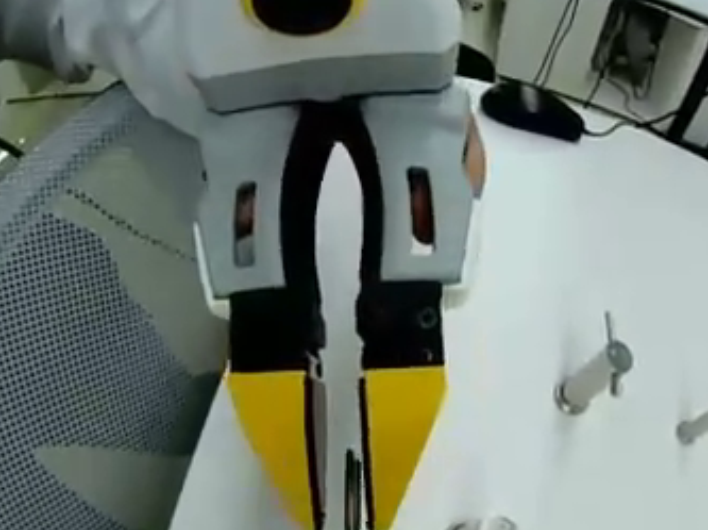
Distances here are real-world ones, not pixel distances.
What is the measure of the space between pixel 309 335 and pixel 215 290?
30mm

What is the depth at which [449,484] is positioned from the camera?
0.23 m

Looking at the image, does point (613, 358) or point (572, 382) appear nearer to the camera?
point (613, 358)

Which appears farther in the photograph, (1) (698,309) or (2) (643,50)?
(2) (643,50)

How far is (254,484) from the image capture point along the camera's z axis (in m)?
0.23

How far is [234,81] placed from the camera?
0.394 feet

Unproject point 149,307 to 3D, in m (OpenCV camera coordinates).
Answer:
(-0.137, 0.025, 0.281)

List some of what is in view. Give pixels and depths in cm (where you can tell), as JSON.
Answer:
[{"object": "thin dark cotter pin", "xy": [351, 490]}, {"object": "grey mesh chair", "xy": [35, 458]}, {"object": "crossed pin", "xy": [596, 371], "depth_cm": 21.8}]

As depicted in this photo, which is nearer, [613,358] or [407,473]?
[407,473]

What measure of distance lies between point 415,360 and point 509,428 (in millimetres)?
175

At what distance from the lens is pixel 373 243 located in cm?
12.2

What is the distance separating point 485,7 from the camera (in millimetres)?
2520

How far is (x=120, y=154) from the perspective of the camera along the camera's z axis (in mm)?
233

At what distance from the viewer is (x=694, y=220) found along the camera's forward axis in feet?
1.19

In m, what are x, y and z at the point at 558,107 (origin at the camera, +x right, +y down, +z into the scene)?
(0.205, -0.168, 0.406)

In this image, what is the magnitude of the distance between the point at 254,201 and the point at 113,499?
24.2 cm

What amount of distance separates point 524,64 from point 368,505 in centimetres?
221.0

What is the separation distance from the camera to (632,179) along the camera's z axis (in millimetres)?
389
